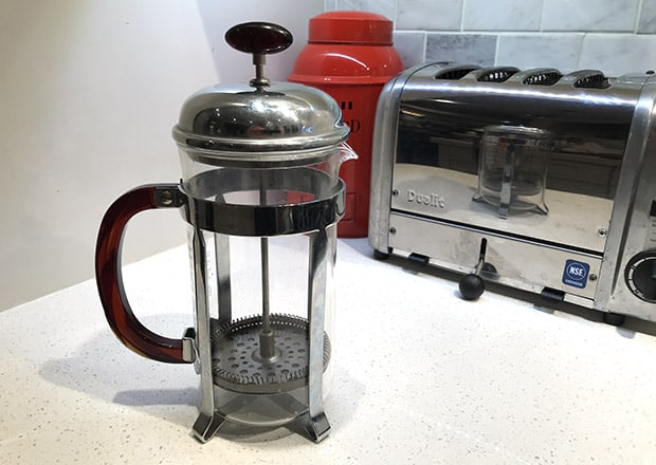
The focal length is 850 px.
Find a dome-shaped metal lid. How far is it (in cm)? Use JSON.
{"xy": [259, 111], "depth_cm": 47.6}
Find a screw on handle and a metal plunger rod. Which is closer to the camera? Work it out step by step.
Screw on handle: at (259, 44), depth ≈ 49.7 cm
Metal plunger rod: at (266, 312), depth ≈ 56.9 cm
Depths: 49.7 < 56.9
Answer: screw on handle
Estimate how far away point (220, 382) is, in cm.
53.8
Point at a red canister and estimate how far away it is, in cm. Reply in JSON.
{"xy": [354, 88], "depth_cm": 84.6}
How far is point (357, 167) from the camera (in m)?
0.88
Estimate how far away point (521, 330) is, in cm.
69.4
